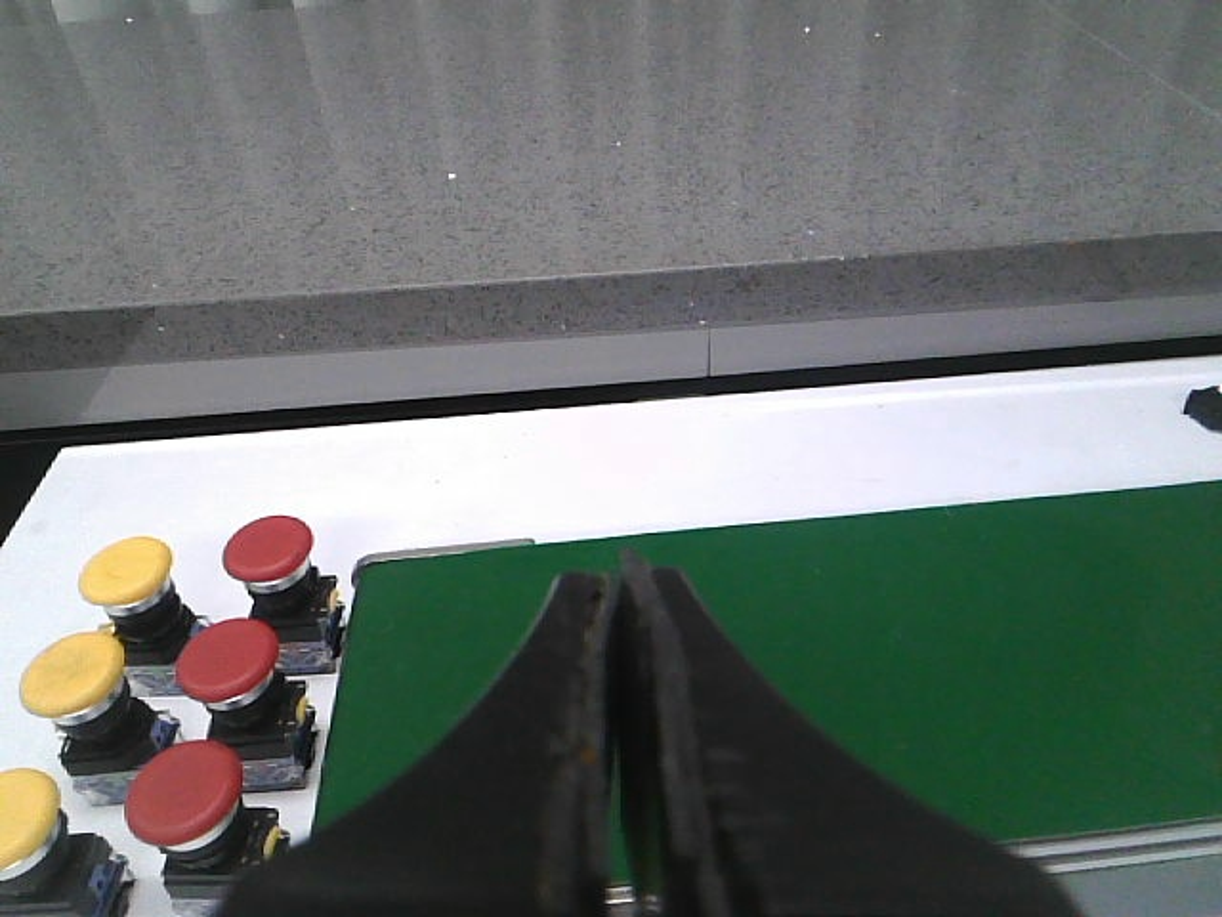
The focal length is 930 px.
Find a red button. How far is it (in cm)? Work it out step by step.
Location: (184, 793)
Edges: (128, 794), (239, 794)
Size in the image = 239 - 128 = 111 px
Real size ≈ 3.8 cm
Depth = focal length × real size / size in the image = 930 × 3.8 / 111 = 31.8 cm
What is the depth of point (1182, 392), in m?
0.578
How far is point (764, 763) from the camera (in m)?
0.070
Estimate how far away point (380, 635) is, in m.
0.378
